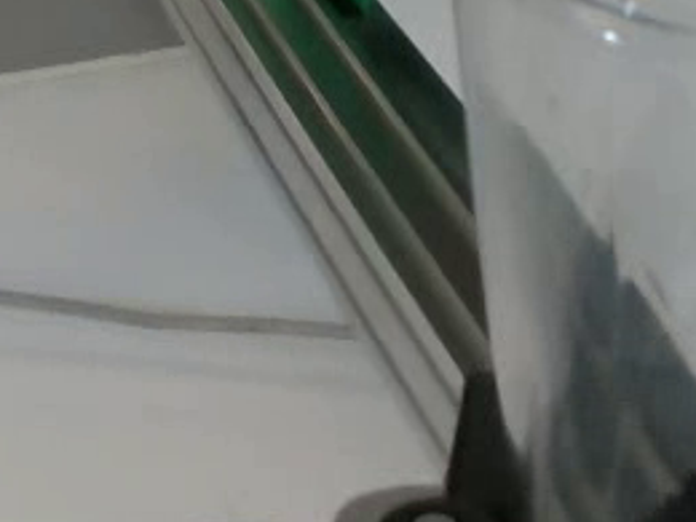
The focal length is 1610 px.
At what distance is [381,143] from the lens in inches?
29.40

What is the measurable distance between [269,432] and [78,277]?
138 mm

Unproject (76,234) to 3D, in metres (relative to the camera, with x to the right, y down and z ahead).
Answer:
(-0.133, -0.014, 0.808)

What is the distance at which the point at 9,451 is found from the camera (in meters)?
0.698

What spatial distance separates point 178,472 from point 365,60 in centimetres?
24.0

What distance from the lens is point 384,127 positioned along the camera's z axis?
2.486 feet

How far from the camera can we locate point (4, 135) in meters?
0.871

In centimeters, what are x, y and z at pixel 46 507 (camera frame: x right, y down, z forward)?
(-12.1, 9.9, 67.4)

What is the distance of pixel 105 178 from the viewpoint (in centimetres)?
84.5

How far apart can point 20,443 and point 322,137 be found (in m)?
0.190

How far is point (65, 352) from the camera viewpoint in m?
0.743

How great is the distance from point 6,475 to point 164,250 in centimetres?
15.5

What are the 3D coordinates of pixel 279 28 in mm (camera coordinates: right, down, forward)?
(-35, -120, 832)

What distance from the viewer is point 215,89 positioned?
0.893m

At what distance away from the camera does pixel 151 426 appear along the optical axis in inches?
27.92

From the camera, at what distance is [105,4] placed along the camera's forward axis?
3.214 feet
